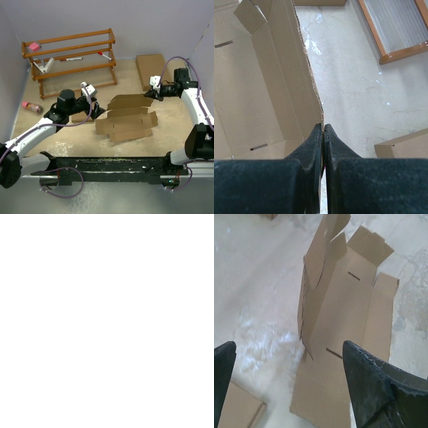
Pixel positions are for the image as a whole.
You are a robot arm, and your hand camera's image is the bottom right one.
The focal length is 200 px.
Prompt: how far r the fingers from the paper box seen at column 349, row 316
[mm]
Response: 223 mm.

